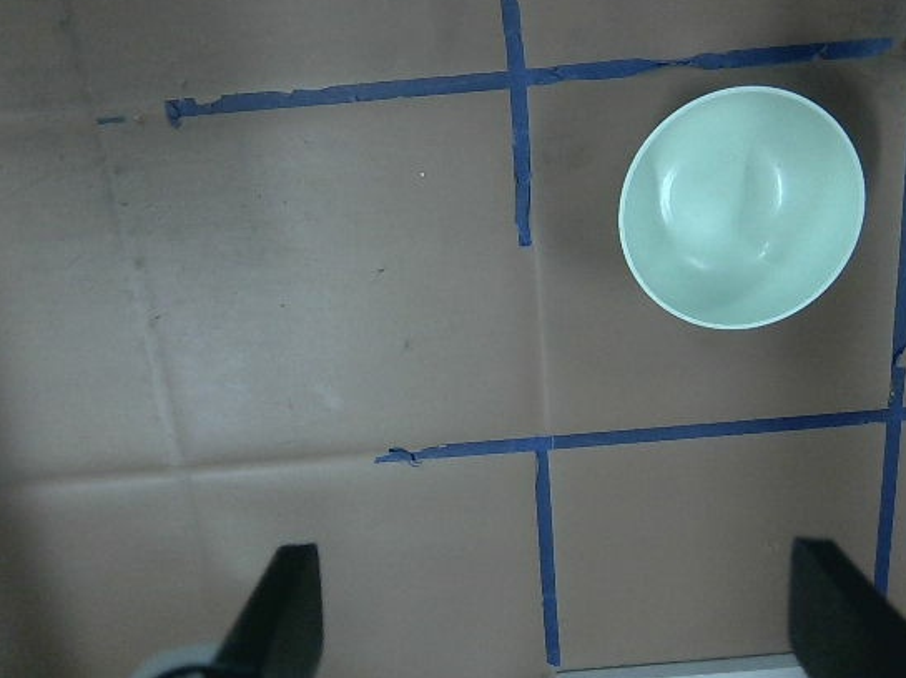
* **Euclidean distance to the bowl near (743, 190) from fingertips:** 0.350 m
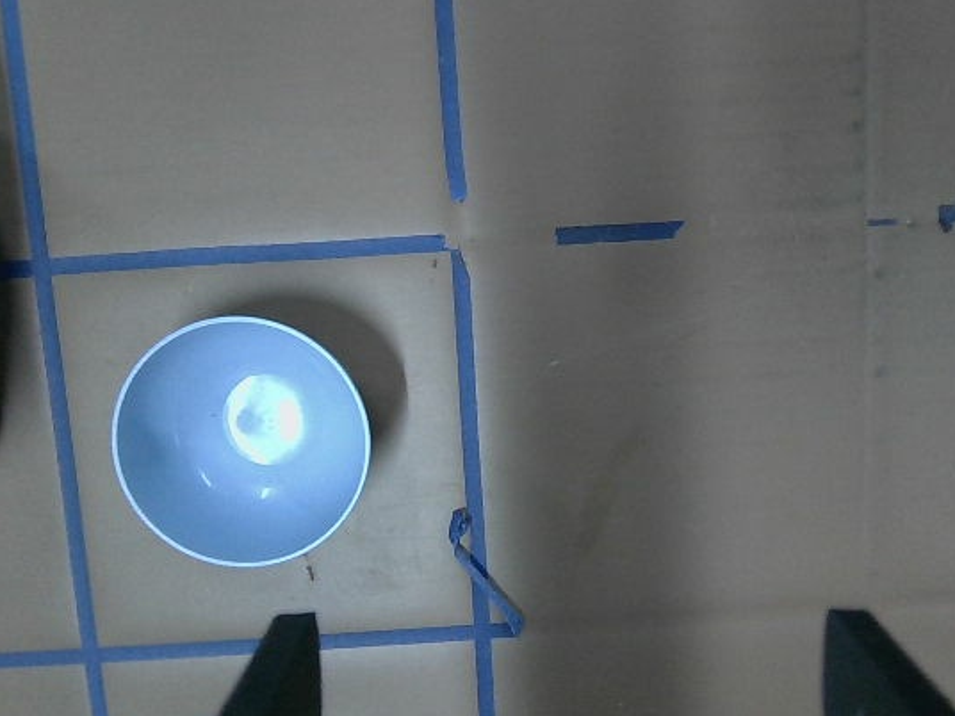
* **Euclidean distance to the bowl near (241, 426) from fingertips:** 0.366 m
